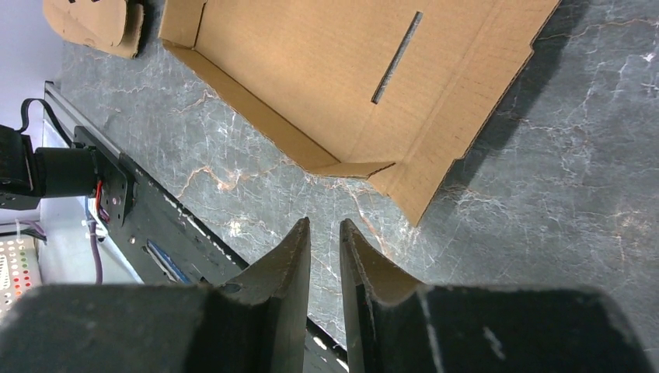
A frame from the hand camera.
Input: How far would I have to move to get from the point at (x=484, y=15) to the point at (x=441, y=129) in a straight line (millimetres)? A rough figure will do. Answer in JSON.
Output: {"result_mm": 54}
Input: distance from camera to the point at (x=629, y=169) (millimetres)? A rough figure will do. Answer in JSON.
Output: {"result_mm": 123}
Input: How much distance separates the camera from the point at (x=330, y=190) (millimetres)? A rough figure will do. Answer in JSON.
Output: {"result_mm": 211}
Input: From the camera's point of view, is the point at (x=137, y=83) more than 200mm away? Answer in JSON.
Output: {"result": true}
Input: Along the viewing direction, how far away is the point at (x=441, y=129) (millimetres)? A rough figure will do. Answer in JSON.
Output: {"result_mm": 157}
Input: How far do you reckon the point at (x=629, y=169) is from the point at (x=330, y=190) (millimetres)? A rough figure will do. Answer in JSON.
Output: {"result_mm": 141}
